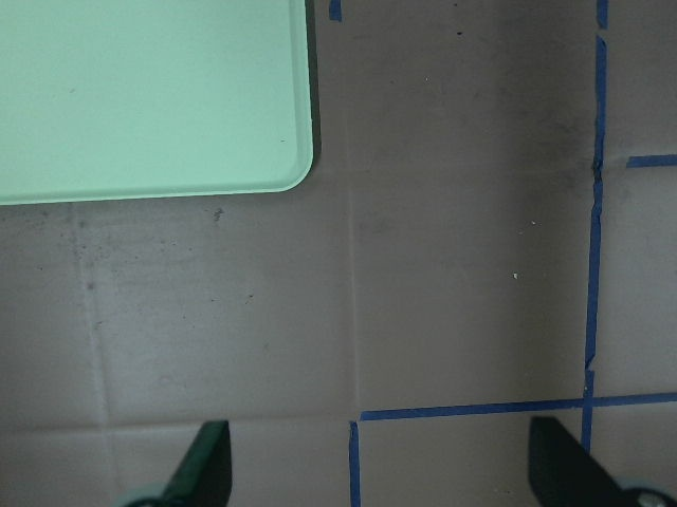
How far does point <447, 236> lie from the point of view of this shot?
Approx. 18.2 inches
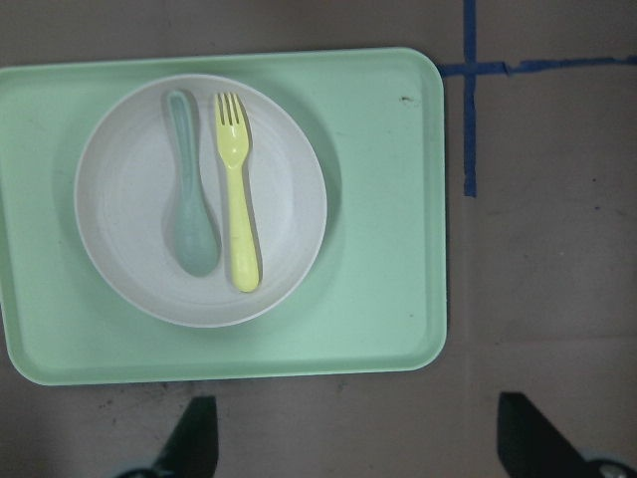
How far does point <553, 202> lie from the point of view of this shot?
Approx. 15.3 inches
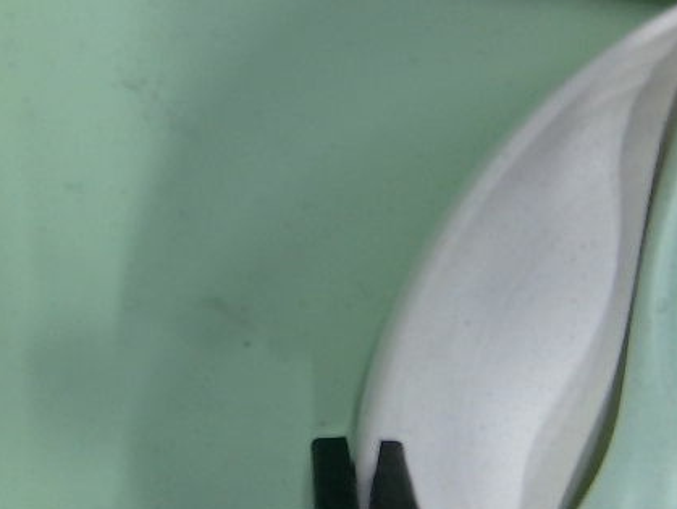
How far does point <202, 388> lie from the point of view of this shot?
Approx. 7.5 inches
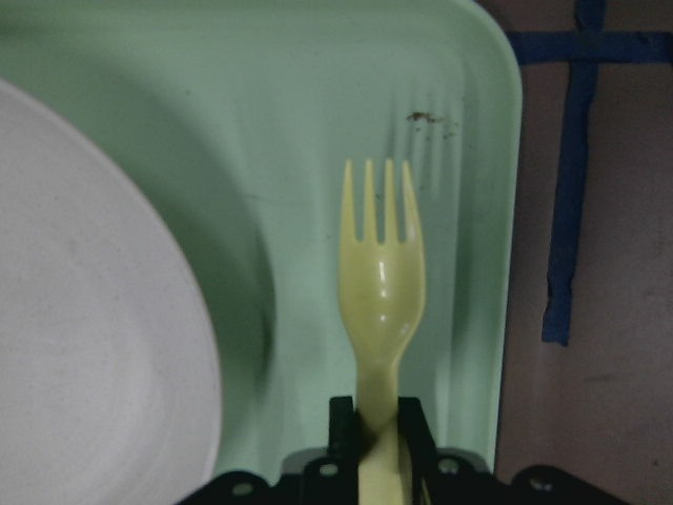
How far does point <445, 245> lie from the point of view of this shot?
Approx. 6.7 inches
